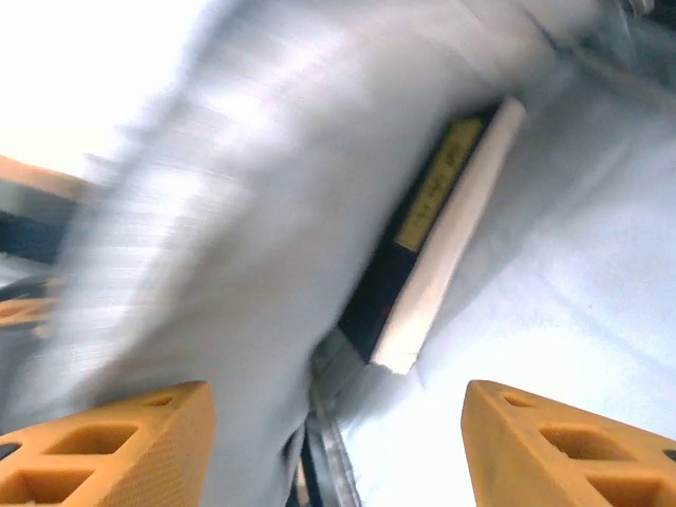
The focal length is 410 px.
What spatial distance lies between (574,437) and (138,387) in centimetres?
8.6

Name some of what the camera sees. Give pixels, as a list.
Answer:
- book (428,248)

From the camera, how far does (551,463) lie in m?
0.06

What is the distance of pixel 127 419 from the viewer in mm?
72

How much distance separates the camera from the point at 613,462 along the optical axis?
0.198 ft

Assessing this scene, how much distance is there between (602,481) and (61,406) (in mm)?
93

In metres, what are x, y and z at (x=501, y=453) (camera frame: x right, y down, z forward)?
(0.029, 0.036, 0.074)

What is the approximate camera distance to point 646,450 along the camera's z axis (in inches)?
2.48

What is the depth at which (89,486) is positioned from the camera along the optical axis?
2.16 inches

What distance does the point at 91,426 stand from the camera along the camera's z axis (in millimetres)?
71

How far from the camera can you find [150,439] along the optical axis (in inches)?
2.60

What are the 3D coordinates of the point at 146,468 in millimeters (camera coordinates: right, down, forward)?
(-30, 34, 64)

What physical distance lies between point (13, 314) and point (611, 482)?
168mm

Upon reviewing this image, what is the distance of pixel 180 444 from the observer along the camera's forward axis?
0.250 feet

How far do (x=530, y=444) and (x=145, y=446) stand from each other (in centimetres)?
6.1
